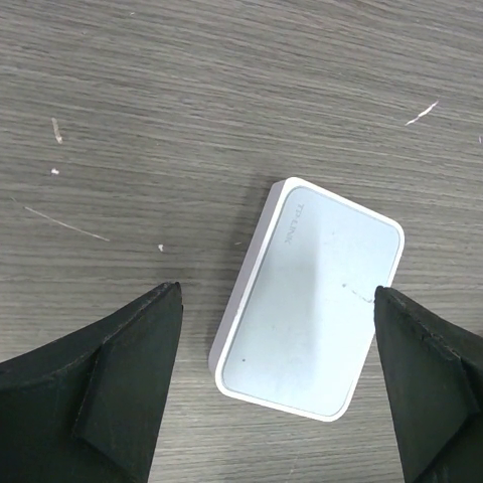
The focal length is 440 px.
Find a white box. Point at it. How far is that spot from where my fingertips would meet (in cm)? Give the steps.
Where the fingertips would meet: pixel (276, 296), depth ≈ 14.9 cm
White box: pixel (297, 329), depth ≈ 20.1 cm
Forward = object depth - fingertip depth = 20.1 - 14.9 = 5.2 cm
Right of the fingertips ≈ 0.9 cm
Down from the fingertips ≈ 2.1 cm
Straight-line distance = √(forward² + right² + down²) = √(5.2² + 0.9² + 2.1²) = 5.7 cm
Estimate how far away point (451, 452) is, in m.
0.081
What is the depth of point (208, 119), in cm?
20.8
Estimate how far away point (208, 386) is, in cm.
21.2
